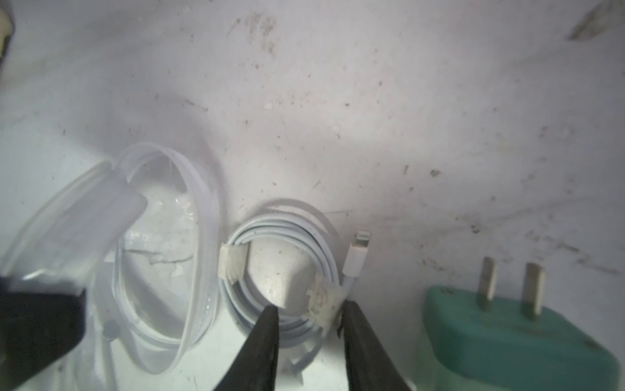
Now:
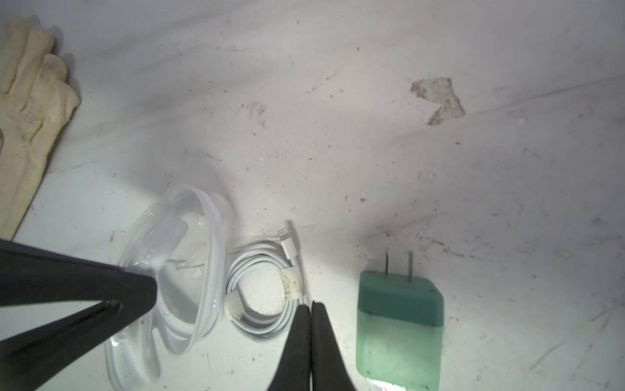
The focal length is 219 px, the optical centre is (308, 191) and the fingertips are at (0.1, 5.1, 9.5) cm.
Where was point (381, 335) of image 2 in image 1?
out of view
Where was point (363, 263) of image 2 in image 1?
[430, 274]
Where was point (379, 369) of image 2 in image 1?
out of view
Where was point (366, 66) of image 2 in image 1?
out of view
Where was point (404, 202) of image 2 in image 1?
[511, 178]
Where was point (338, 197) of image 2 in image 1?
[392, 168]
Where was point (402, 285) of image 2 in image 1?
[521, 326]
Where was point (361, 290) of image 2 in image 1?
[436, 323]
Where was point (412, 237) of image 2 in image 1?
[520, 236]
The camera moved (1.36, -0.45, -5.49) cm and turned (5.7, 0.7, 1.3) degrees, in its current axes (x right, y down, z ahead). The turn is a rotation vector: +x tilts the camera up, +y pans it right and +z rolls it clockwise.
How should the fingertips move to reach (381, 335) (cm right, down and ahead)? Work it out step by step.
Match in image 1: out of view, so can't triangulate
Estimated depth ~ 11.1 cm
Right of the camera ~ 3.7 cm
Down from the camera ~ 6.8 cm
Offset = (right, down, depth) - fingertips = (3.7, 6.8, 11.1) - (0.1, 5.1, 9.5) = (3.6, 1.7, 1.6) cm
Would the fingertips close on that exact spot? no
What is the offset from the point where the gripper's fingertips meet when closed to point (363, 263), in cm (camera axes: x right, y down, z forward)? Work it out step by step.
Match in image 1: (430, 274)
Lens distortion: small
Corrected for the turn = (430, 274) rotated by (-5.7, -0.7, -1.3) degrees = (434, 296)
Disparity in x = 434 - 363 = 71 px
Pixels from centre = 434 - 308 = 126 px
Depth = (focal length * move right - pixels from centre * move ahead) / disparity = (219 * 1.36 - 126 * (-5.49)) / 71 = (297.84 - (-691.74)) / 71 = 989.58 / 71 = 13.9 cm
Right of the camera ~ 3.5 cm
Down from the camera ~ 4.3 cm
Offset = (right, down, depth) - fingertips = (3.5, 4.3, 13.9) - (0.1, 5.1, 9.5) = (3.4, -0.8, 4.4) cm
Would the fingertips close on that exact spot? no
